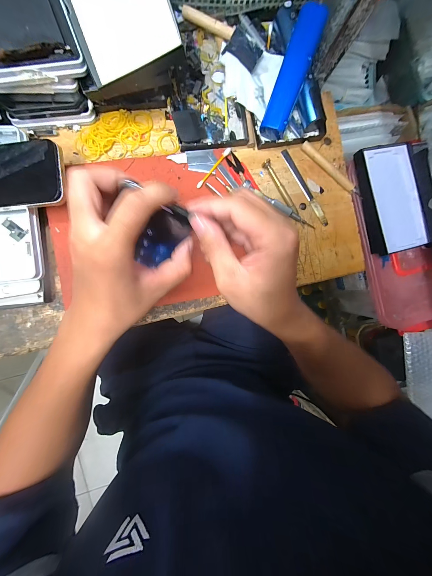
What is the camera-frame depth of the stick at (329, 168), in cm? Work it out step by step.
Edge pixels: (302, 144), (358, 195)
True size across the line of sight ≈ 11.6 cm
Size in the image = √((358 - 302)² + (195 - 144)²) = 76 px
Focal length ≈ 210 px
Distance from the camera = focal length · true size / size in the image = 210 · 11.6 / 76 = 32.1 cm
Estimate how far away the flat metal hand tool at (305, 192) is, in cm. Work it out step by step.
Edge pixels: (283, 150), (327, 225)
True size across the line of sight ≈ 13.1 cm
Size in the image = √((327 - 283)² + (225 - 150)²) = 87 px
Distance from the camera = focal length · true size / size in the image = 210 · 13.1 / 87 = 31.6 cm
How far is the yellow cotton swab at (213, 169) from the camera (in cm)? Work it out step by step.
Edge pixels: (230, 148), (196, 188)
True size across the line of sight ≈ 7.3 cm
Size in the image = √((230 - 196)² + (188 - 148)²) = 52 px
Distance from the camera = focal length · true size / size in the image = 210 · 7.3 / 52 = 29.5 cm
